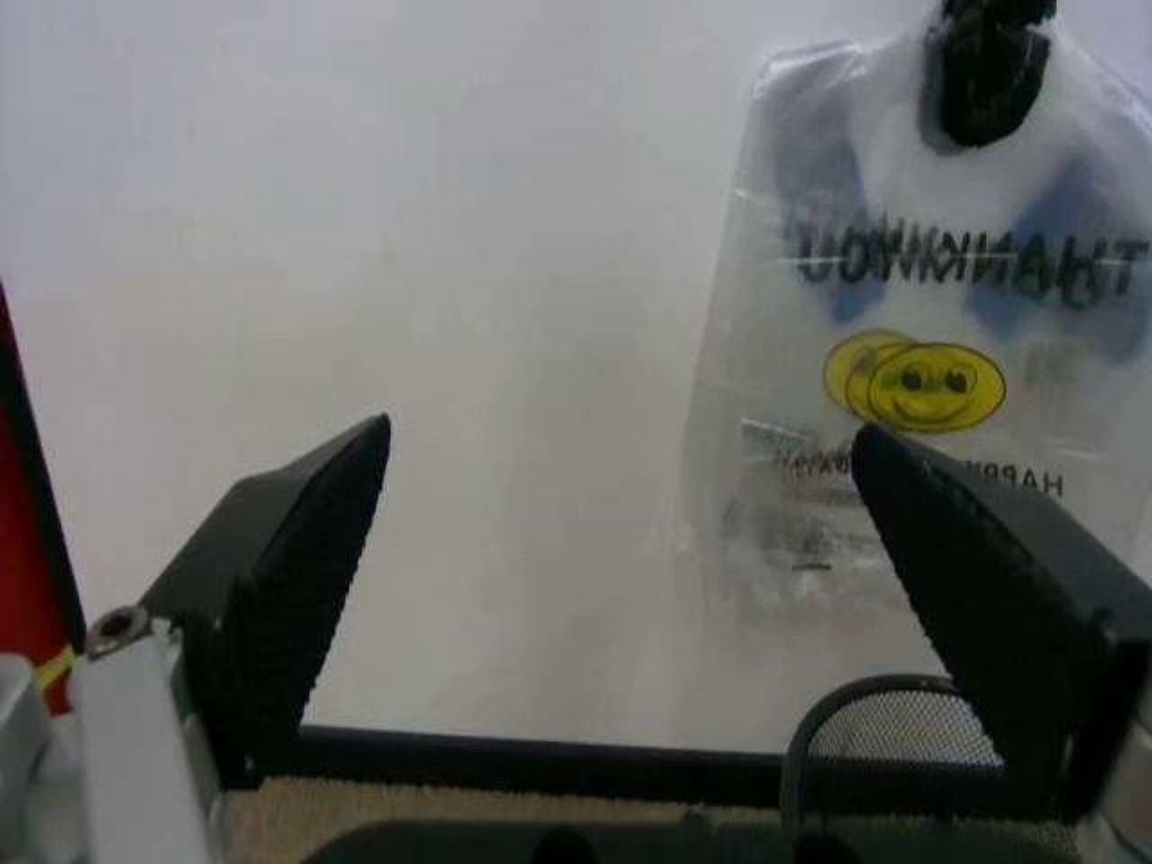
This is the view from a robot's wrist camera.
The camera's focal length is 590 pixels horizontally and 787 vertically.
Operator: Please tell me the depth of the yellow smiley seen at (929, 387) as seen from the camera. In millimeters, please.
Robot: It's roughly 501 millimeters from the lens.
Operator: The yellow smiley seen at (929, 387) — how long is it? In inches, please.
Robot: Best guess, 4.6 inches.
